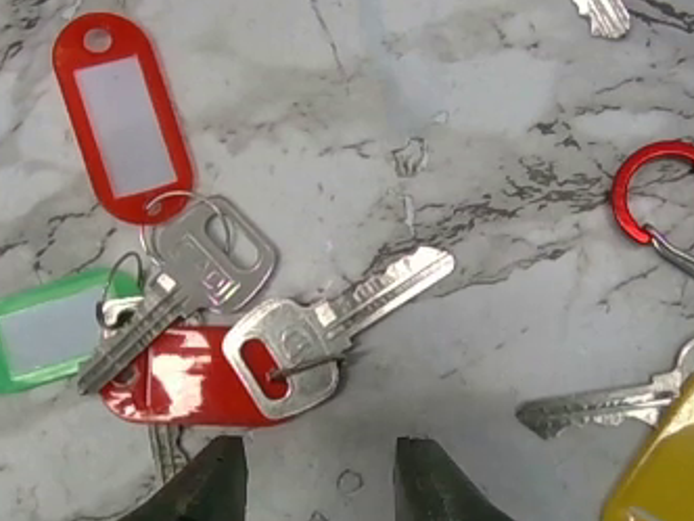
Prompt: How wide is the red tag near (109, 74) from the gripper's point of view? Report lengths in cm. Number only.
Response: 2.2

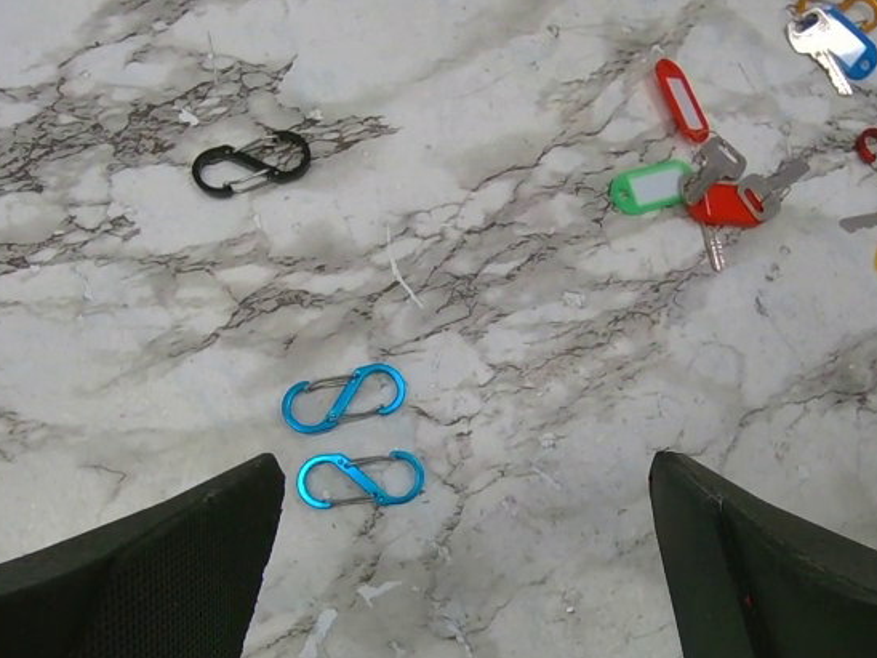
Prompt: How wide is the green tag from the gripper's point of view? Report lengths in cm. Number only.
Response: 2.2

